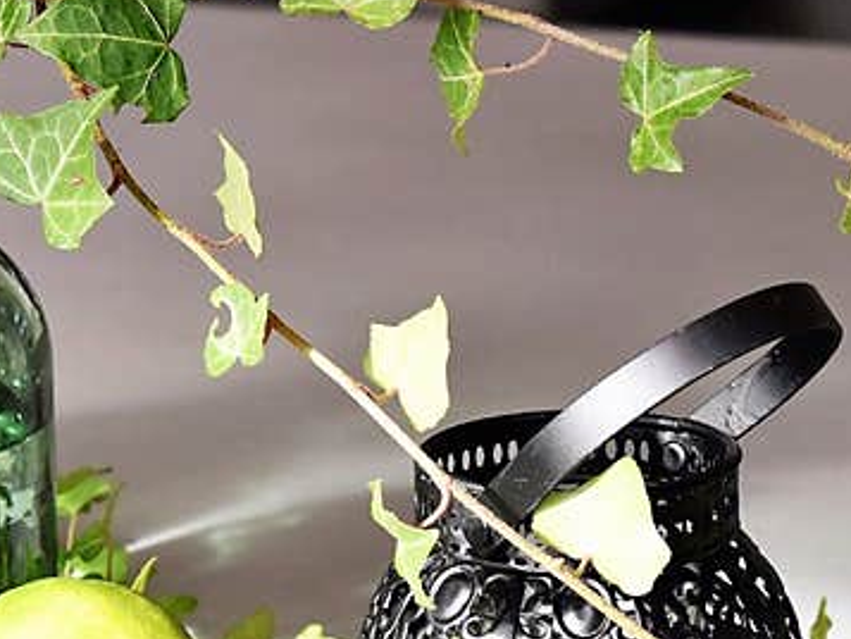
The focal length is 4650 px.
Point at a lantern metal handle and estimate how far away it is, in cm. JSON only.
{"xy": [675, 373], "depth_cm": 97.8}
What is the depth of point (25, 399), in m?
1.124
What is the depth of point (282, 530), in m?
1.339
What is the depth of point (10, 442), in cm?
112.2
